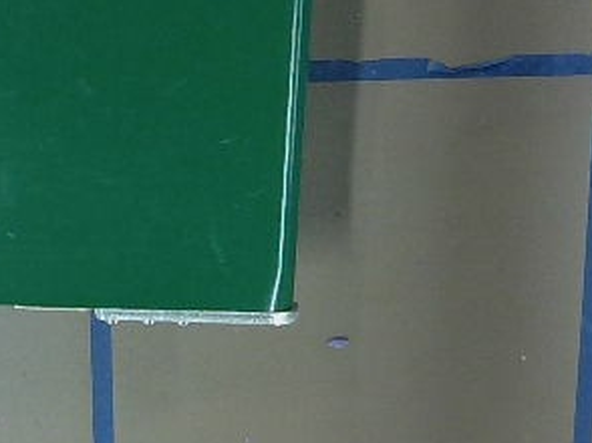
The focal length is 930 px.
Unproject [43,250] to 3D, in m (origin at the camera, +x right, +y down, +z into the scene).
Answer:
(-0.099, 0.012, 0.358)

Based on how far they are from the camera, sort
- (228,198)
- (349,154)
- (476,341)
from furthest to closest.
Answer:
(476,341)
(349,154)
(228,198)

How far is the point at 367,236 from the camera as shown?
0.454m

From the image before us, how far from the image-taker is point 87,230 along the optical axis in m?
0.360

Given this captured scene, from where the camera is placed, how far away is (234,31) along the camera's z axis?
1.158 ft

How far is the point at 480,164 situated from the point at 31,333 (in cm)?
22.9

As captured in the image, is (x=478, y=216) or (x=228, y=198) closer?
(x=228, y=198)

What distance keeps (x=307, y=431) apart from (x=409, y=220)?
11.7cm

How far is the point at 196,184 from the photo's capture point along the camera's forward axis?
36.3 centimetres

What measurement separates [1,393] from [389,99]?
23.3 cm

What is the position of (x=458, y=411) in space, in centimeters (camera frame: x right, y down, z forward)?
(7.9, 9.4, 48.3)

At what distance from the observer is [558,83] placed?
0.452 m

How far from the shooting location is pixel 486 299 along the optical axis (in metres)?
0.471

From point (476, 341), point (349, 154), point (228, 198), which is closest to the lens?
point (228, 198)

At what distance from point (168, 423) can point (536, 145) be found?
0.222 m

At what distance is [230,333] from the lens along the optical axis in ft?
1.488

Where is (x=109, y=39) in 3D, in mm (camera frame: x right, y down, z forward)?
(-71, -69, 346)

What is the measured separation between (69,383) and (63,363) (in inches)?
0.42

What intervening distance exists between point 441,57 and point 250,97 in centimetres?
12.0

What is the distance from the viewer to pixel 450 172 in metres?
0.454

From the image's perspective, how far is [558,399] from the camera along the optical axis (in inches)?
19.30

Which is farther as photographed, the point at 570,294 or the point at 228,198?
the point at 570,294
